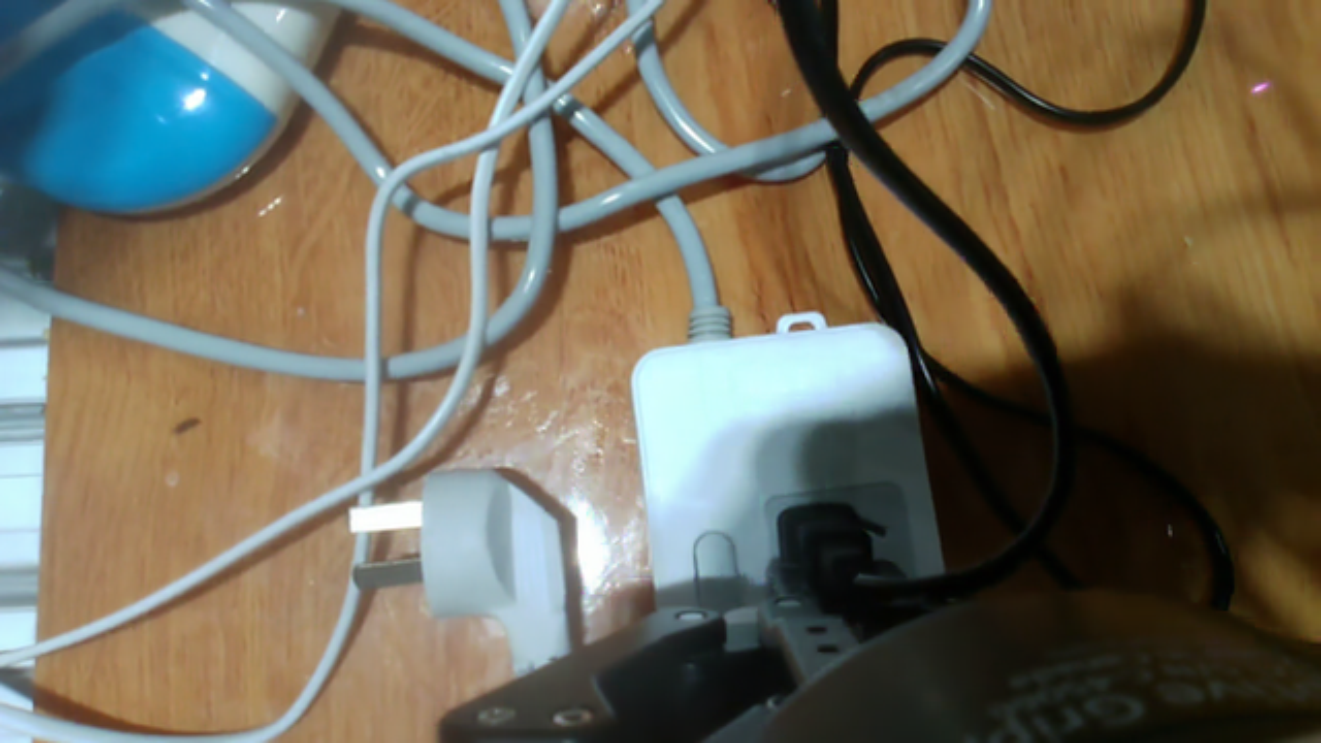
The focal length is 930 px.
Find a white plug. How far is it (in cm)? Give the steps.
Pixel: (488, 566)
Edge pixels: (383, 505), (566, 604)
Apparent size = sqrt((566 - 383)^2 + (604 - 505)^2) = 208 px
Real size: about 5.3 cm
Distance = focal length * real size / apparent size = 930 * 5.3 / 208 = 23.7 cm
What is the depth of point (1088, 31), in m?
0.278
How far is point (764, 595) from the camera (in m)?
0.222
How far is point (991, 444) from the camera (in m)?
0.259
